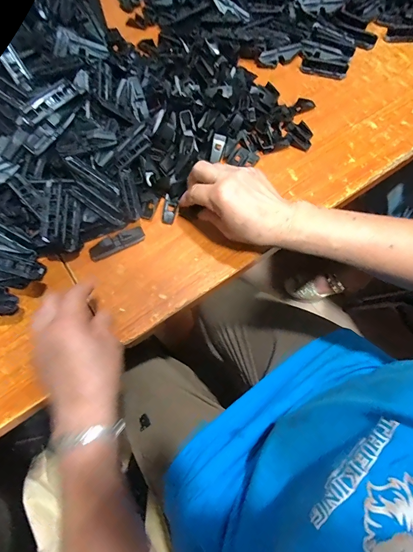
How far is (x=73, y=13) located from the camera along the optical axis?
1.472 feet

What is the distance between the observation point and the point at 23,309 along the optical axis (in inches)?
15.77

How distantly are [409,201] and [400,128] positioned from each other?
0.460ft

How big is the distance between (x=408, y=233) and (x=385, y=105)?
0.30m

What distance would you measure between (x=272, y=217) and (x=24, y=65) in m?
0.36

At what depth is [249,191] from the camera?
1.129 feet

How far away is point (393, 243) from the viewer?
319 millimetres

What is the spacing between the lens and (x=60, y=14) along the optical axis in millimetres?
441

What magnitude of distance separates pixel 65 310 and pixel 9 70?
31.3 centimetres

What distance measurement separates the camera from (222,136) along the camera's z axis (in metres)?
0.46

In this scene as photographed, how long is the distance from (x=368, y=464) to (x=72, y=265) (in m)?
0.38

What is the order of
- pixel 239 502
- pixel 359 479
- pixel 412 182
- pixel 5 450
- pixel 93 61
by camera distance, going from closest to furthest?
pixel 359 479 < pixel 239 502 < pixel 93 61 < pixel 412 182 < pixel 5 450

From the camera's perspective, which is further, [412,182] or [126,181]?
[412,182]

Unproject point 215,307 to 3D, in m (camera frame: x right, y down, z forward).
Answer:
(0.018, 0.062, 0.628)

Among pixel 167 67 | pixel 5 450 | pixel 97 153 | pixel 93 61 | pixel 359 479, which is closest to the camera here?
pixel 359 479

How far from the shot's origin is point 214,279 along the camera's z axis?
0.41 m

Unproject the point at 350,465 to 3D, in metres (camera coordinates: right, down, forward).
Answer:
(0.106, 0.140, 0.233)

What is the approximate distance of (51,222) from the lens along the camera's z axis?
384 mm

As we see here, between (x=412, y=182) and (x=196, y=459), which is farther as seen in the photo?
(x=412, y=182)

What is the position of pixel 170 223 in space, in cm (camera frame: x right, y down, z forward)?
(-4.9, -7.3, 43.7)

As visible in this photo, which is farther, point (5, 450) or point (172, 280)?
point (5, 450)

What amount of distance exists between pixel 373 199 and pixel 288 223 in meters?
0.37

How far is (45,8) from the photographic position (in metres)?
0.43
